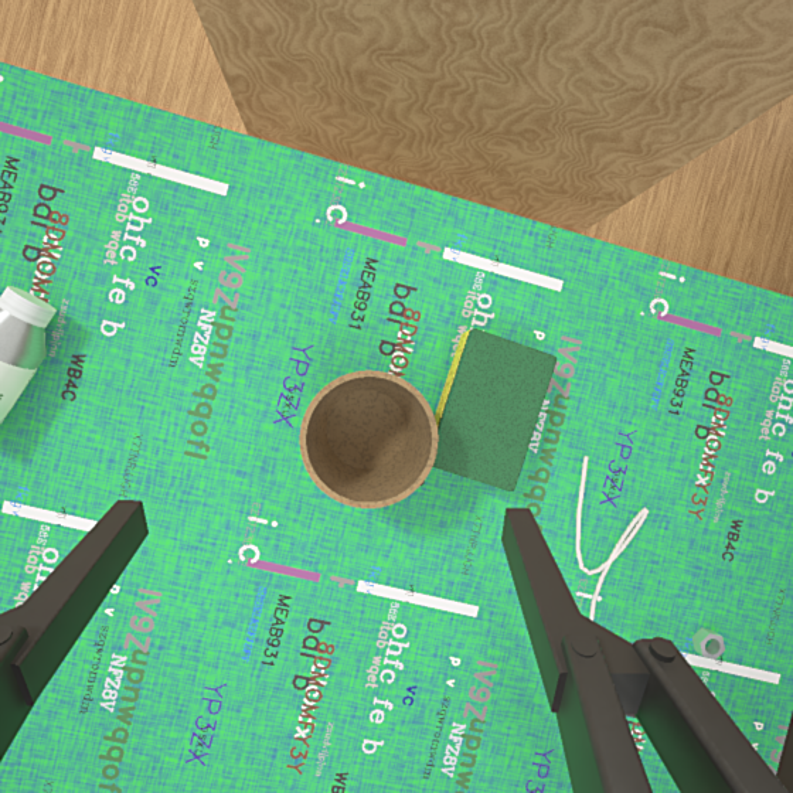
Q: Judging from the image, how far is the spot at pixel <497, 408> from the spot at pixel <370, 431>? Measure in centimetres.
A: about 9.6 cm
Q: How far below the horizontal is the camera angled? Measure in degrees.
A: about 85 degrees
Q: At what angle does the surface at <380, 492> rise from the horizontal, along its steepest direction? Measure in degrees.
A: about 87 degrees
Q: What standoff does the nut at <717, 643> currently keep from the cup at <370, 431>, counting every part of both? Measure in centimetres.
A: about 27.5 cm
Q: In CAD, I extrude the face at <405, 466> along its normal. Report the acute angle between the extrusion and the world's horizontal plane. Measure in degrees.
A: about 8 degrees
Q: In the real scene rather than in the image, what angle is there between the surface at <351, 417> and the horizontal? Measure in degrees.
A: about 0 degrees
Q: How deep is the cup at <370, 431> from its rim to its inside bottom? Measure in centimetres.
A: about 7.3 cm
